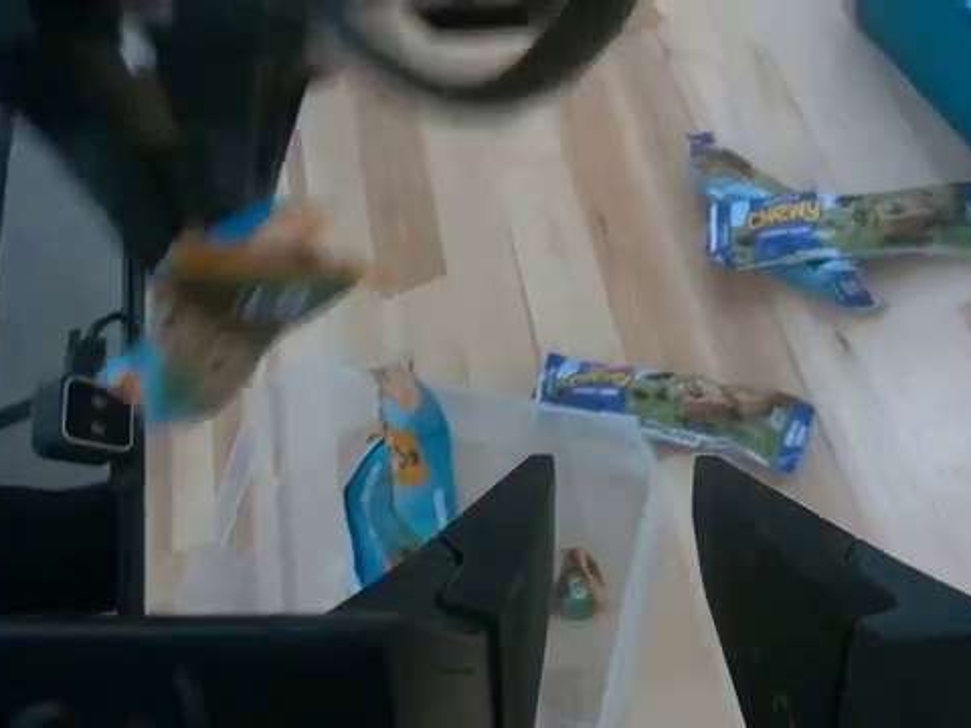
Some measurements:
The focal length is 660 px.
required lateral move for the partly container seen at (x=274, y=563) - left
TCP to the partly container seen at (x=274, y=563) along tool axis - 8 inches
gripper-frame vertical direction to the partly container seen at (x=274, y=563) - down
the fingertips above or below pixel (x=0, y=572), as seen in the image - above
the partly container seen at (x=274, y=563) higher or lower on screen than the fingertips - lower
